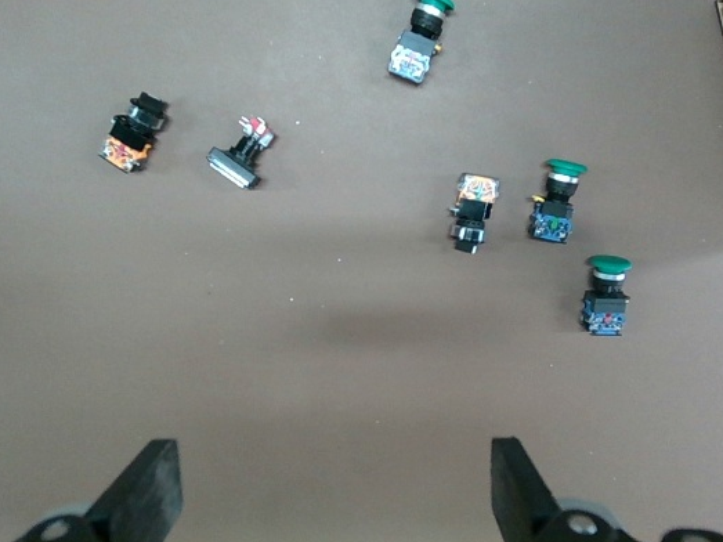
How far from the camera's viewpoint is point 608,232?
54.3cm

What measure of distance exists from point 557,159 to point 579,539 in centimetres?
46.8

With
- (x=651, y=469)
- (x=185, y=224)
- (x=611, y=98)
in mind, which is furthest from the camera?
(x=651, y=469)

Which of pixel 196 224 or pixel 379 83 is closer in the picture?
pixel 379 83

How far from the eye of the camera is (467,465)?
0.616 m

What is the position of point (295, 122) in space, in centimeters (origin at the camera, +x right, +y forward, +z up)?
(-6.6, 53.3, 14.8)

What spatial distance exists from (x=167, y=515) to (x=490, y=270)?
45.7 cm

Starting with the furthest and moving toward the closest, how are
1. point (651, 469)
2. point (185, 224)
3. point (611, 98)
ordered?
point (651, 469)
point (185, 224)
point (611, 98)

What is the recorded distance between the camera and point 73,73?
53.2 centimetres

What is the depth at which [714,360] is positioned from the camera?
0.571m

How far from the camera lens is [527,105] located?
51.8cm

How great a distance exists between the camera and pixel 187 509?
0.647 m

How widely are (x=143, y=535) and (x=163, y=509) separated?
0.013m

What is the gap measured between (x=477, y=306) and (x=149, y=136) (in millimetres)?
377

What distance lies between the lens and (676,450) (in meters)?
0.599

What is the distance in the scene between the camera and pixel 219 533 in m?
0.654

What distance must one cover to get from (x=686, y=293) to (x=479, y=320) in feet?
0.714

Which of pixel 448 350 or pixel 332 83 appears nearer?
pixel 332 83

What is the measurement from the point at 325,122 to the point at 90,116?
0.788 feet

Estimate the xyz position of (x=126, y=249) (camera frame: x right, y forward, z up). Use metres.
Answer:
(-0.252, 0.573, 0.023)

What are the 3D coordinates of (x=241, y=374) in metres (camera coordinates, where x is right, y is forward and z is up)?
(-0.135, 0.601, -0.115)

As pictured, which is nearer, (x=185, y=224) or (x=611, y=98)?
(x=611, y=98)

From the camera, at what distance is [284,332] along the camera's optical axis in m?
0.587
